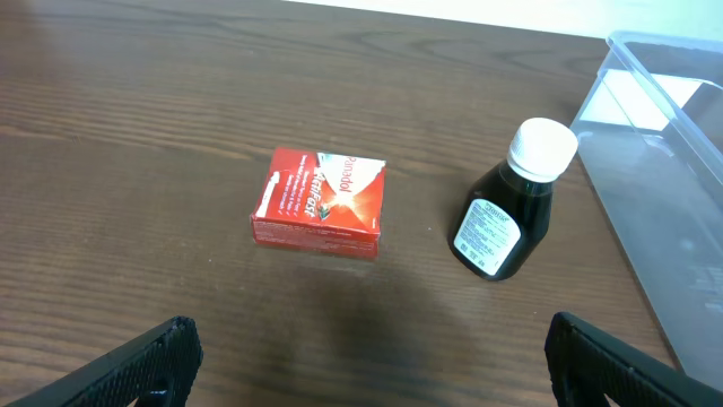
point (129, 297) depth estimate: 22 cm
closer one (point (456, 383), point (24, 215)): point (456, 383)
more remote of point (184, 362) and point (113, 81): point (113, 81)
